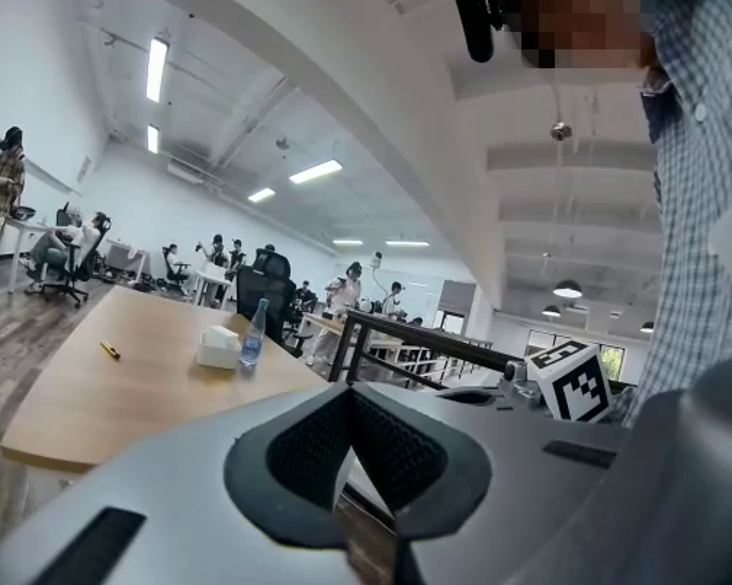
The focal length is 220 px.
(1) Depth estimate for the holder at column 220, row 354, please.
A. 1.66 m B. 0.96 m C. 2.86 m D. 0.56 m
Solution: D
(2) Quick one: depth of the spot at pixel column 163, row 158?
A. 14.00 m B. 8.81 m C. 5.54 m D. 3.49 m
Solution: D
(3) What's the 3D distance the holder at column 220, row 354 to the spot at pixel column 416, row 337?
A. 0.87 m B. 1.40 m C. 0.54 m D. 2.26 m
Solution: A
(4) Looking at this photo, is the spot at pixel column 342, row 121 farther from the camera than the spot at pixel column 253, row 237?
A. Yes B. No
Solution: B
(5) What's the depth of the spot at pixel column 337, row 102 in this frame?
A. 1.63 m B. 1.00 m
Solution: B
